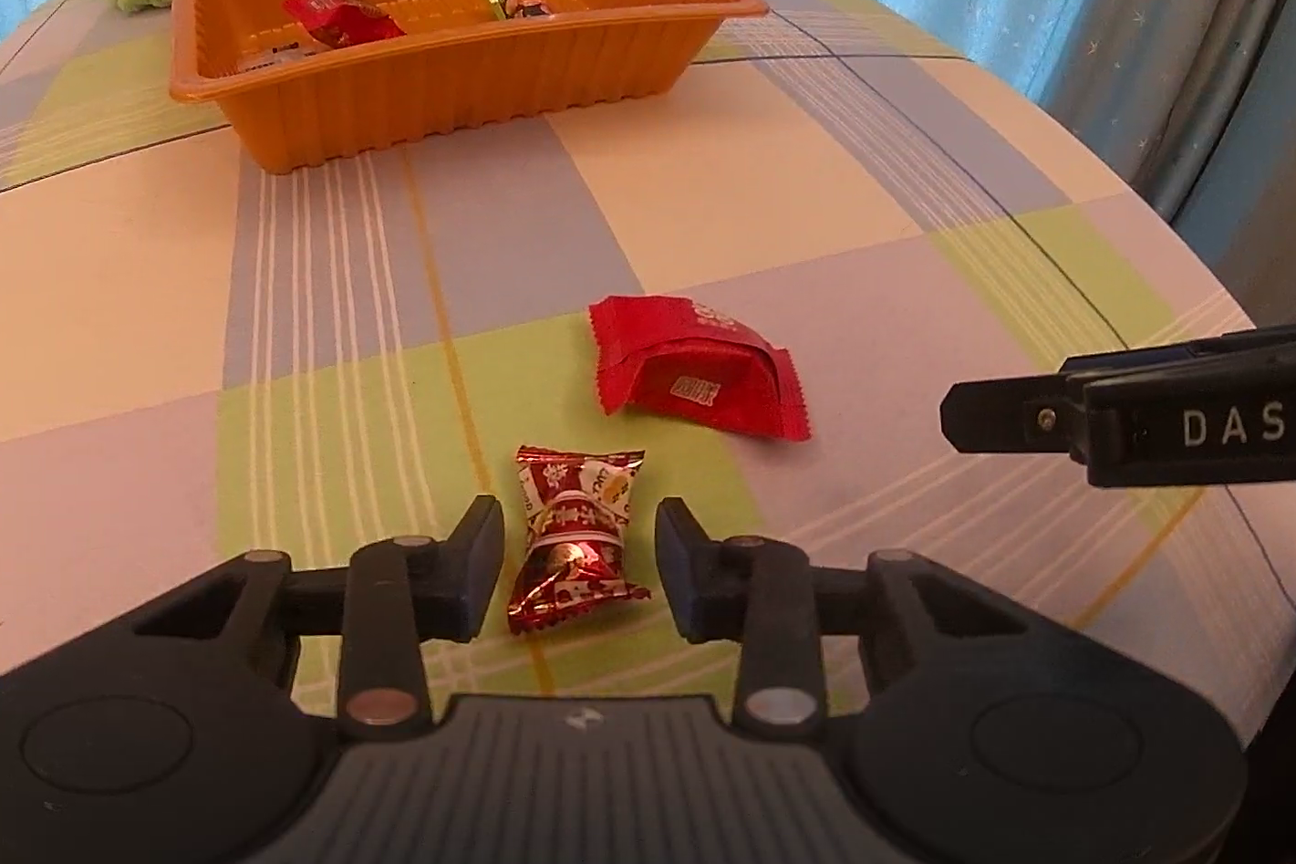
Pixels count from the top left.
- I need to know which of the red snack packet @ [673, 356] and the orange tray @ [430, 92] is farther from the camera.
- The orange tray.
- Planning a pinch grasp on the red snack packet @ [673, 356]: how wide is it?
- 3.3 cm.
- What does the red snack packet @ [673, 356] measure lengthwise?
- 6.2 cm.
